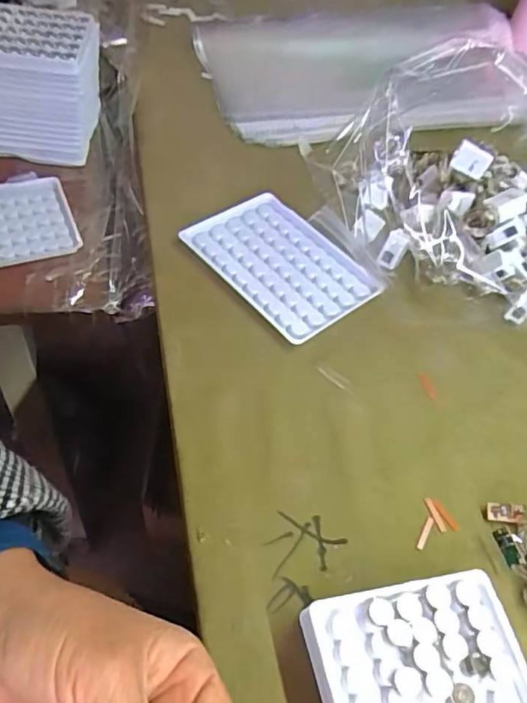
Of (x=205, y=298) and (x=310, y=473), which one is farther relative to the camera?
(x=205, y=298)

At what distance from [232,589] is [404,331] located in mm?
215

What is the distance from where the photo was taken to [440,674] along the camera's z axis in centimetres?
24.4

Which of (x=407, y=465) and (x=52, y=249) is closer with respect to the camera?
(x=407, y=465)

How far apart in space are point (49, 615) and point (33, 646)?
1.3 centimetres

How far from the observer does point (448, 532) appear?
1.049 ft

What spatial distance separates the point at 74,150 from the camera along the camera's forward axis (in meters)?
0.527

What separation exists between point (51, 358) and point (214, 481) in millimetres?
790

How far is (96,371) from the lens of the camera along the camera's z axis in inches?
40.55

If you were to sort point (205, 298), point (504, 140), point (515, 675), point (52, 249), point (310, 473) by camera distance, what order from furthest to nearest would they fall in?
point (504, 140) > point (52, 249) > point (205, 298) > point (310, 473) > point (515, 675)

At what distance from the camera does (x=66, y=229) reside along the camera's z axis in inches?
18.83

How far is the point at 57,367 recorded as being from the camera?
1031mm

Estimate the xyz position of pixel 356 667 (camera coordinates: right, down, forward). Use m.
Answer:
(0.043, 0.144, 0.245)

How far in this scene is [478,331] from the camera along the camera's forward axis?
1.370 feet

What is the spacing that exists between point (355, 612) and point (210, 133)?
415 mm

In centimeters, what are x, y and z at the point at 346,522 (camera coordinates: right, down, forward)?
(4.8, 9.8, 31.6)

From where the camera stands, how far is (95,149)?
56.6 cm

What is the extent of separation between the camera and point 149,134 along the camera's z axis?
51.3 centimetres

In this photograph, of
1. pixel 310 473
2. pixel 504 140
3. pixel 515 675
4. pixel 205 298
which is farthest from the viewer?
pixel 504 140

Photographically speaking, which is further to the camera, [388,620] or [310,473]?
[310,473]

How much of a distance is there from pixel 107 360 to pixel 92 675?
865mm

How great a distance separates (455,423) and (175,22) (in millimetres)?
544

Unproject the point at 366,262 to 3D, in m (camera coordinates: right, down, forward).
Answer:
(0.074, -0.063, 0.424)
